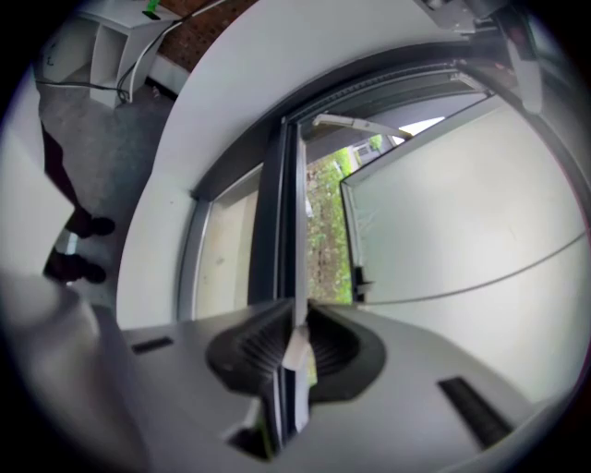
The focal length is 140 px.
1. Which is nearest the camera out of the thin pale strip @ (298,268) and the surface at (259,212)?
The thin pale strip @ (298,268) is closest.
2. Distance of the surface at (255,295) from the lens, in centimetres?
Approximately 20.6 cm.
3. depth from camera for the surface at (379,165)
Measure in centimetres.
The depth is 42.2 cm.
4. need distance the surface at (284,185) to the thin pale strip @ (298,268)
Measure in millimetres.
Best guess: 148 mm.
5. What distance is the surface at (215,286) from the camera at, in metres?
About 0.668 m.
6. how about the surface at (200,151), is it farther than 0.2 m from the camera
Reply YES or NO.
YES
